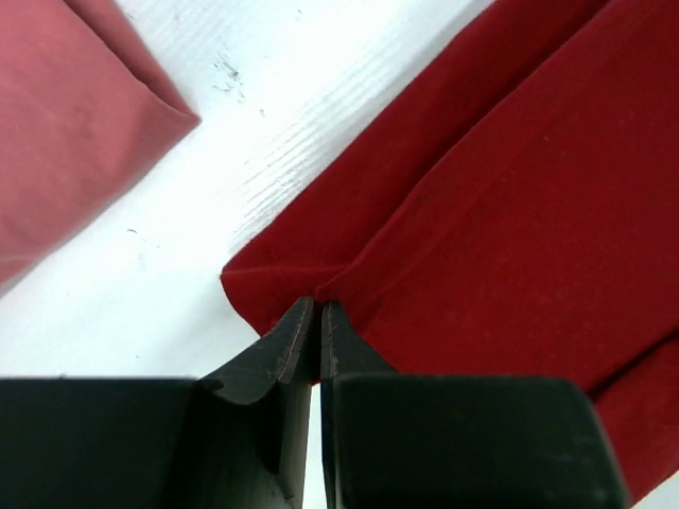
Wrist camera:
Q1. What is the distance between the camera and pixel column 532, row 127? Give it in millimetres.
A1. That's 185 millimetres.

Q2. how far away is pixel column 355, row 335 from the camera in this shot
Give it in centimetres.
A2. 10.9 centimetres, roughly.

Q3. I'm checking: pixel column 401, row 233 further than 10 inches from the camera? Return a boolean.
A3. False

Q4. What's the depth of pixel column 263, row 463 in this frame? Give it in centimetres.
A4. Around 7.2 centimetres.

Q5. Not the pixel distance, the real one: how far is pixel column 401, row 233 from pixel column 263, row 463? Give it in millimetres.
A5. The distance is about 135 millimetres.

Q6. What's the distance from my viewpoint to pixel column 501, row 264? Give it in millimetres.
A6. Somewhere near 207 millimetres.

